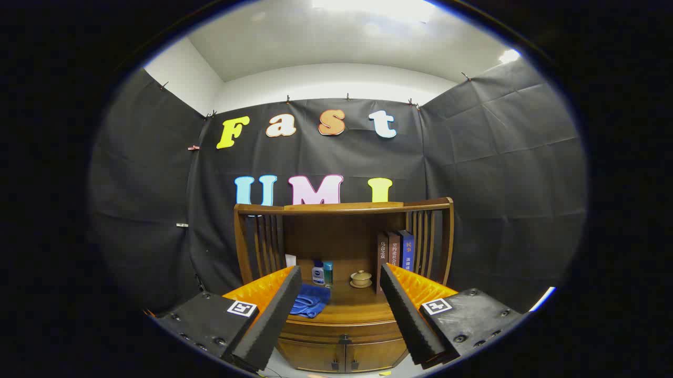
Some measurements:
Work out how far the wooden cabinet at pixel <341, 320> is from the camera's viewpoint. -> 36.6 cm
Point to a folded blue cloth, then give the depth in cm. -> <310, 300>, 41.4 cm
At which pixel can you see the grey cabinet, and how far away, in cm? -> Not found
